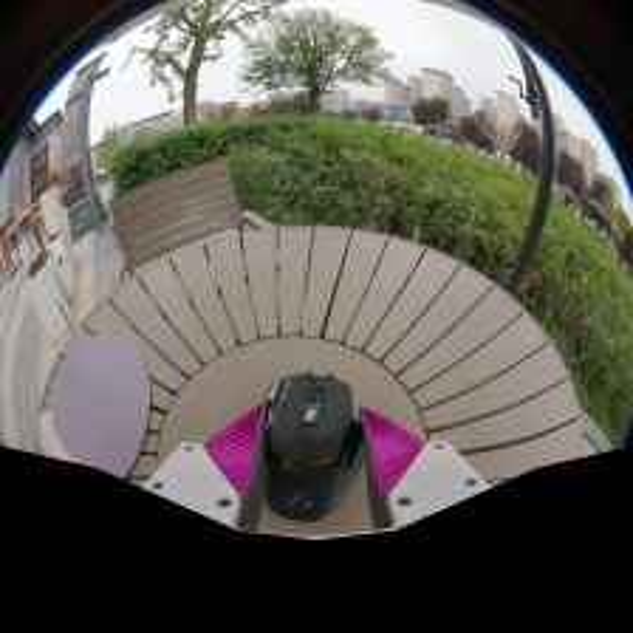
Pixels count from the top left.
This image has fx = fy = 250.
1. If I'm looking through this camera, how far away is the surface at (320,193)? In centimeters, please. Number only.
192.3
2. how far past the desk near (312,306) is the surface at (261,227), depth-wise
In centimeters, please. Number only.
48.4
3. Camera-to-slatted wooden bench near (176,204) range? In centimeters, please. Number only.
72.8
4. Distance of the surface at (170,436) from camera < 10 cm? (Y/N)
N
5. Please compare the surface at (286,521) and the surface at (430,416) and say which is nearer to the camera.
surface at (286,521)
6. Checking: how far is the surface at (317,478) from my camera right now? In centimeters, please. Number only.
11.4
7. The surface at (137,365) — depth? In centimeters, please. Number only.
23.0
